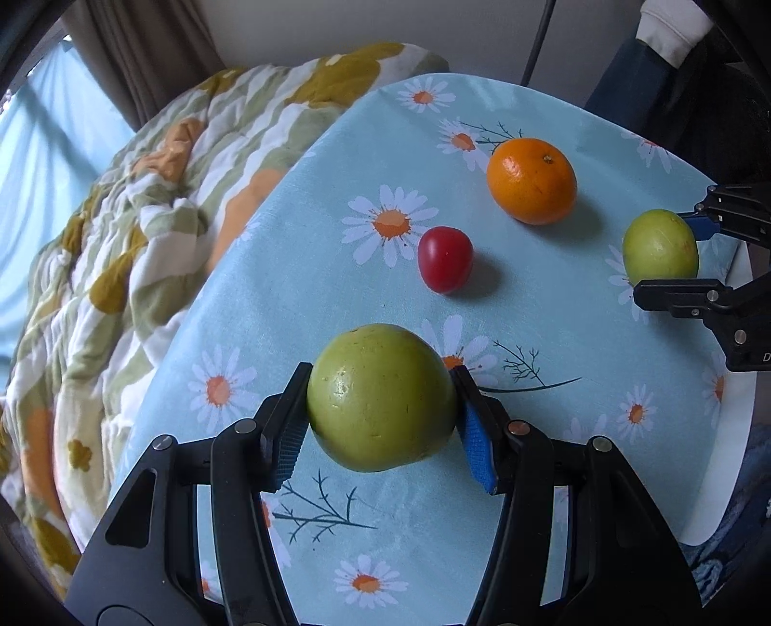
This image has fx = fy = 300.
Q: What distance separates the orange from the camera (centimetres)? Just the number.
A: 14.1
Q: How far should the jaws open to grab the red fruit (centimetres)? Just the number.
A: 2.9
